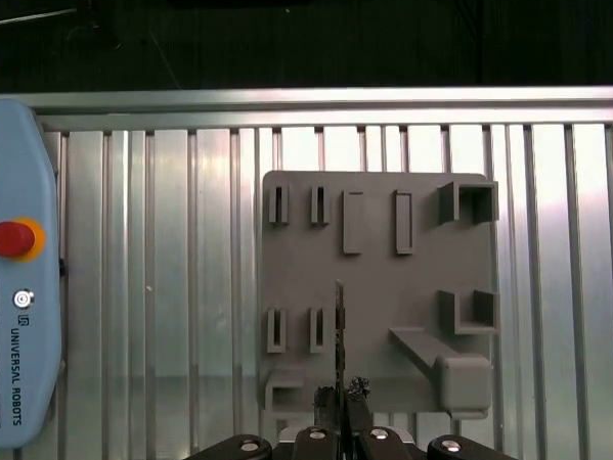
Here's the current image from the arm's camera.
distance camera point column 37, row 385
Use centimeters. No need to be exact. Number only. Answer: 33
Is the camera closer to point column 123, row 251 than to point column 35, row 84? Answer yes or no. Answer: Yes
So how far away from us is point column 352, row 179 in this picture? Use centimeters. No need to be exact. Number only. Answer: 37
Please report the distance between the lens and point column 485, row 116. Use centimeters. No need to be exact. Number only. Answer: 38
Need depth of point column 253, row 111 from the camera. Use centimeters. No need to be exact. Number only. Answer: 38
is point column 418, row 113 closer than 27 cm to the camera
Answer yes or no. Answer: No
Straight-line distance, point column 123, row 251 to point column 418, row 113? Use centimeters. No need to be exact. Number only. Answer: 30
distance from point column 35, row 84 to point column 352, row 179? Use centimeters. No need to be exact. Number only. Answer: 121
